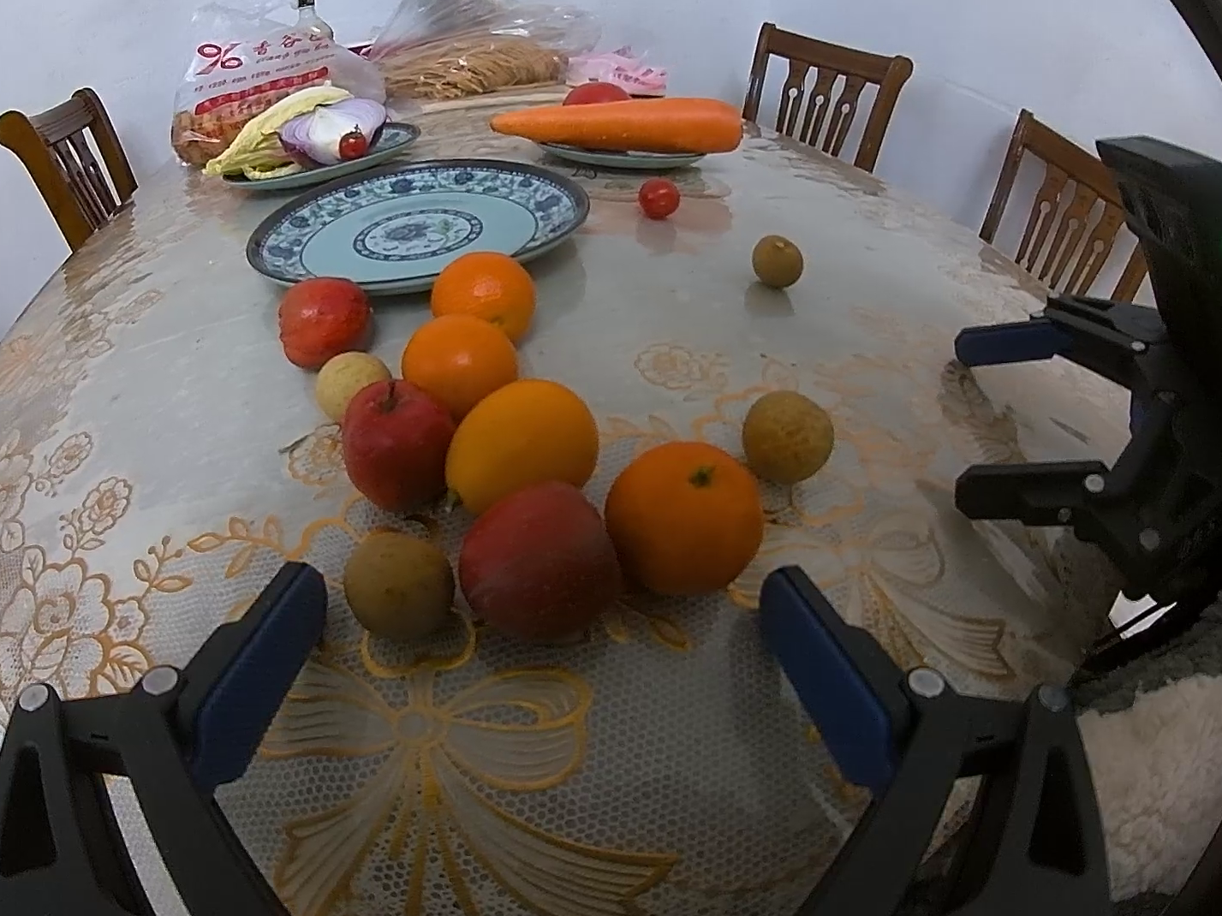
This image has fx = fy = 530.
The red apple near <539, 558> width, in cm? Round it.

Approx. 3 cm.

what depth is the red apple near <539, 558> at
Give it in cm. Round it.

Approx. 9 cm.

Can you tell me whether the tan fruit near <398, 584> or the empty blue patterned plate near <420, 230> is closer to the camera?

The tan fruit.

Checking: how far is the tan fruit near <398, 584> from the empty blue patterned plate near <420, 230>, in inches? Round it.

Approx. 8 in.

